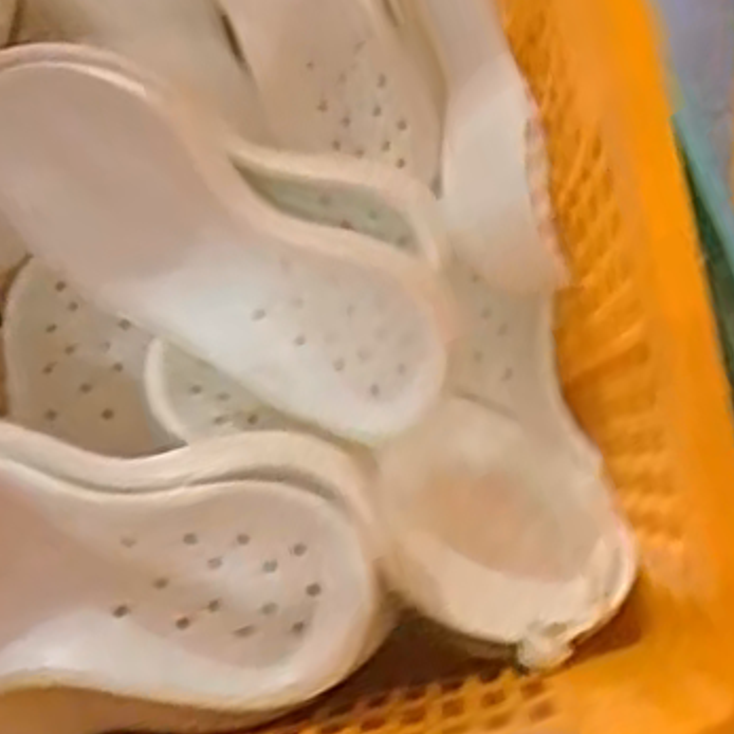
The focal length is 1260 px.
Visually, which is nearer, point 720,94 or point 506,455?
point 506,455

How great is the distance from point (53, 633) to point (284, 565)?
0.355 ft

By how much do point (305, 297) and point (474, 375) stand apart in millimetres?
155

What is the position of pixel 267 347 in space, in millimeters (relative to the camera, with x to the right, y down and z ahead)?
(-55, -11, 722)

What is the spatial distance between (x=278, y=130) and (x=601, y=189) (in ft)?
0.873

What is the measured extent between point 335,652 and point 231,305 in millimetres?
202

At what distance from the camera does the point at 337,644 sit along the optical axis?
0.628m

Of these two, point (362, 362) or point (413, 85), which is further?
point (413, 85)

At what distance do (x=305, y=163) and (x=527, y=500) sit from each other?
23.0 centimetres

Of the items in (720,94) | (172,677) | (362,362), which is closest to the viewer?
(172,677)

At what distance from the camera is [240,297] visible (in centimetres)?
71.2

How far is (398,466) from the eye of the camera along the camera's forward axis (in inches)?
29.34

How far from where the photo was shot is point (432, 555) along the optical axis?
2.299ft

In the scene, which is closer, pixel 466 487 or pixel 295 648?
pixel 295 648

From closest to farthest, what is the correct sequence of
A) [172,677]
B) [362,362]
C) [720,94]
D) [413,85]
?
1. [172,677]
2. [362,362]
3. [413,85]
4. [720,94]

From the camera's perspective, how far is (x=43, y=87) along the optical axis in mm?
710

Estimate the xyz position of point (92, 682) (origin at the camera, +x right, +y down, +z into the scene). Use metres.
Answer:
(-0.126, 0.144, 0.619)

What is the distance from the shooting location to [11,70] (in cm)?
71.3

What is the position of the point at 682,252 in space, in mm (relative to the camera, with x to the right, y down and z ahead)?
(133, -48, 522)

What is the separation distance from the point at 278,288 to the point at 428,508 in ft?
0.507

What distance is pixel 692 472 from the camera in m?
0.537

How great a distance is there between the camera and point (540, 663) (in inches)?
25.73

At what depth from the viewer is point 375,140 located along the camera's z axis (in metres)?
0.793
